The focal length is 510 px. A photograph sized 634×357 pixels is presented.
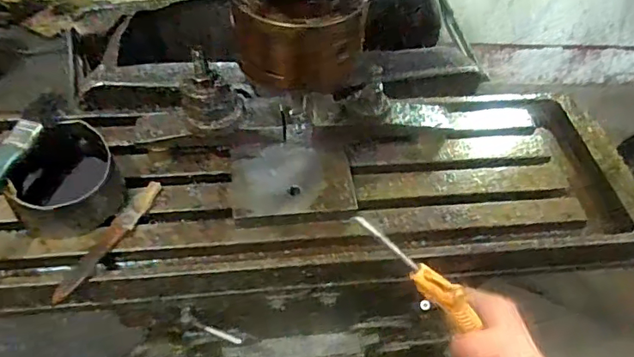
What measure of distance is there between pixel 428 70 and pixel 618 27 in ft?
5.043

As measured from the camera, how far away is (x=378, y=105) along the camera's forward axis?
569mm

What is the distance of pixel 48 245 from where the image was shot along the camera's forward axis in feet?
1.704

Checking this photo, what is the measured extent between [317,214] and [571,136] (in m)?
0.358

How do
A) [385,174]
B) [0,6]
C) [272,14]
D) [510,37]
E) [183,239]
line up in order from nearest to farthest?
1. [272,14]
2. [183,239]
3. [385,174]
4. [0,6]
5. [510,37]

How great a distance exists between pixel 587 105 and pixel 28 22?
212.5cm

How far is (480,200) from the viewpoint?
1.904 ft

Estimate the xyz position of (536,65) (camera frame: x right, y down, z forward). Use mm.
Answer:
(842, -433, 1972)

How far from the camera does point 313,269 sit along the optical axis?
525 millimetres

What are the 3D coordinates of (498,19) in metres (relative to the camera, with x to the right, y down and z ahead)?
(0.638, -0.559, 1.805)

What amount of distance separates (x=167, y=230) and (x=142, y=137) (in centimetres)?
10.8

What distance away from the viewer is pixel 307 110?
57.6cm

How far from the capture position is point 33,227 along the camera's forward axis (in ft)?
1.679

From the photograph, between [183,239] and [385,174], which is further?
[385,174]

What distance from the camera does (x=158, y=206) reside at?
1.789 ft

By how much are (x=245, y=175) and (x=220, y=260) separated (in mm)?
94

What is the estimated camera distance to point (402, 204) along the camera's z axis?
1.826 feet

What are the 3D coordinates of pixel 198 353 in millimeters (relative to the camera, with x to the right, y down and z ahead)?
(-147, 219, 640)

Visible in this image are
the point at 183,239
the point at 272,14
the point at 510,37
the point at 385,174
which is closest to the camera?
the point at 272,14

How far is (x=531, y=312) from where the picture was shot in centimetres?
179.3

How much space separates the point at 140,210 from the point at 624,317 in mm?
1530

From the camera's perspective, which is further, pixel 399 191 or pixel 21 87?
pixel 21 87
